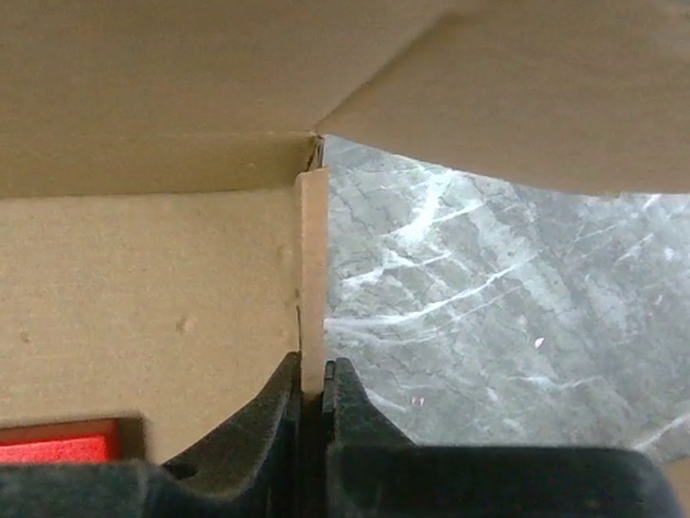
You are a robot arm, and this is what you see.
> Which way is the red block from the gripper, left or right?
left
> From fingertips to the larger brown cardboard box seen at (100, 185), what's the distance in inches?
2.9
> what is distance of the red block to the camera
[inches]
5.7
